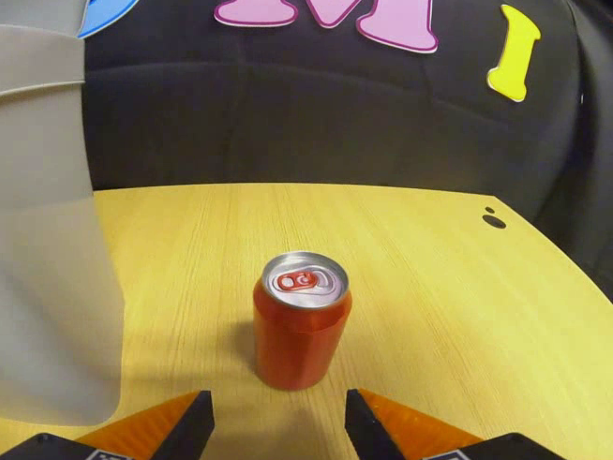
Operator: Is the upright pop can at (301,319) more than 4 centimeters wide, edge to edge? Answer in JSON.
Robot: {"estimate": true}
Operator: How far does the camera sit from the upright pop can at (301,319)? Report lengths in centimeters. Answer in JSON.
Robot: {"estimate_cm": 18.1}
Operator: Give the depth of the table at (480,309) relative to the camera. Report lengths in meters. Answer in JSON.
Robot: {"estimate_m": 0.328}
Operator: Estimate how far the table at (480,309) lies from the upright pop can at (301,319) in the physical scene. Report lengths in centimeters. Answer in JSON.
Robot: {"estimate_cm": 28.7}
